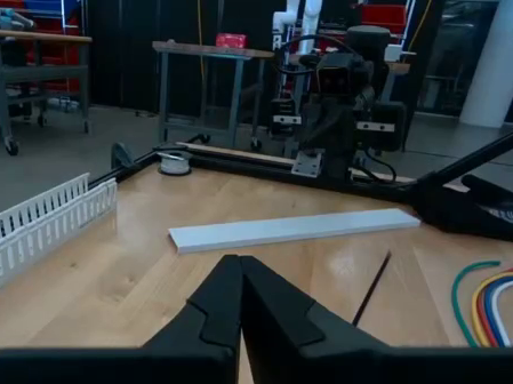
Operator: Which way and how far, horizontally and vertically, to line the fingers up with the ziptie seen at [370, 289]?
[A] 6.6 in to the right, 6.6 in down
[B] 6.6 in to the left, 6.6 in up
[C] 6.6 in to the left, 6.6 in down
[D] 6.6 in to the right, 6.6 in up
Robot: A
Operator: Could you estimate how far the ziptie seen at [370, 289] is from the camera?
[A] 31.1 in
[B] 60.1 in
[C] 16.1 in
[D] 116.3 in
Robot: C
